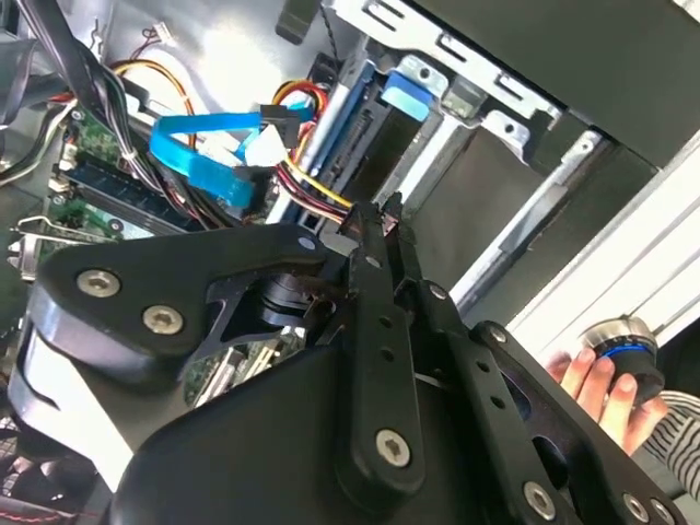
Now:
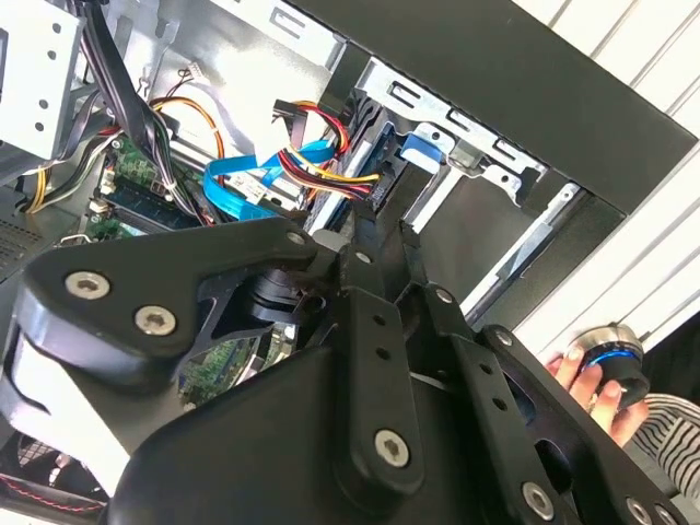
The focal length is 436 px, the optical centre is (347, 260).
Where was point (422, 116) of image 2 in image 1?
[407, 42]
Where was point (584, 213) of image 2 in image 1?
[607, 169]
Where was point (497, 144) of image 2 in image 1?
[500, 80]
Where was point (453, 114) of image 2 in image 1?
[445, 39]
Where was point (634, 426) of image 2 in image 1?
[651, 424]
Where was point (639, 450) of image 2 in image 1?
[646, 451]
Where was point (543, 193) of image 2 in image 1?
[555, 145]
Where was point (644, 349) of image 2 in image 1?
[658, 343]
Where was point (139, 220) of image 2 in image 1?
[106, 201]
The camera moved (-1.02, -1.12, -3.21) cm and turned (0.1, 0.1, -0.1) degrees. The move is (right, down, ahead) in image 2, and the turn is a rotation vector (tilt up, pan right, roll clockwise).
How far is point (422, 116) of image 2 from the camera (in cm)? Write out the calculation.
Match in image 1: (407, 42)
Lens distortion: small
With the camera's turn undone = (407, 42) rotated by (-0.1, -0.1, 0.1) degrees = (407, 43)
Parallax in y = 43 - 116 = -73 px
Pixels from centre = 43 - 260 = -217 px
Depth = (focal length · move down - pixels from centre · move ahead) / parallax = (436 · (-1.12) - (-217) · (-3.21)) / (-73) = (-488.32 - 696.57) / (-73) = -1184.89 / (-73) = 16.2 cm
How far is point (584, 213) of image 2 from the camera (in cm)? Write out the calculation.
Match in image 1: (607, 169)
Lens distortion: small
With the camera's turn undone = (607, 169) rotated by (-0.1, -0.1, 0.1) degrees = (606, 170)
Parallax in y = 170 - 213 = -43 px
Pixels from centre = 170 - 260 = -90 px
Depth = (focal length · move down - pixels from centre · move ahead) / parallax = (436 · (-1.12) - (-90) · (-3.21)) / (-43) = (-488.32 - 288.9) / (-43) = -777.22 / (-43) = 18.1 cm
